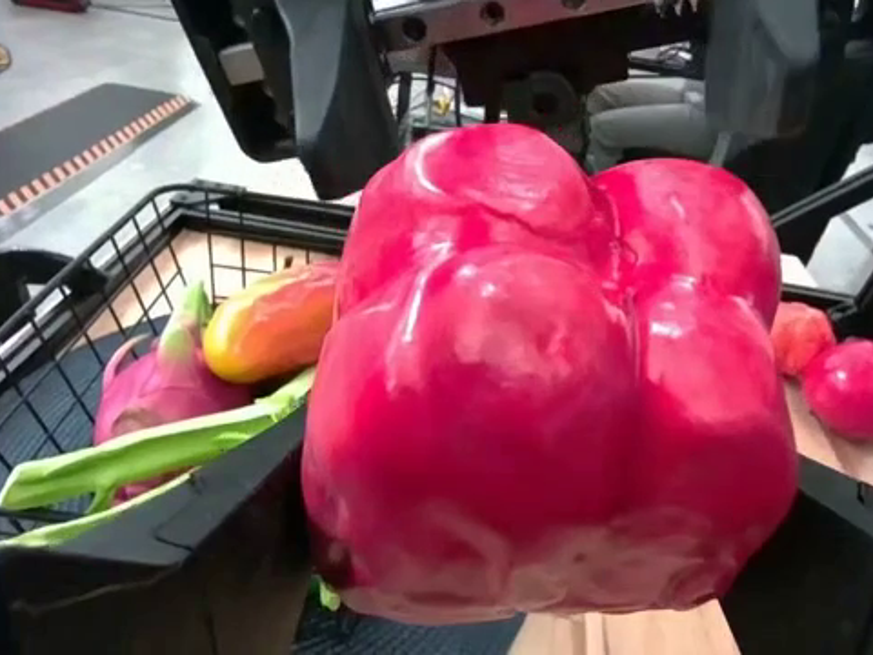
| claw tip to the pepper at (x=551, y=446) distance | 1.8 in |
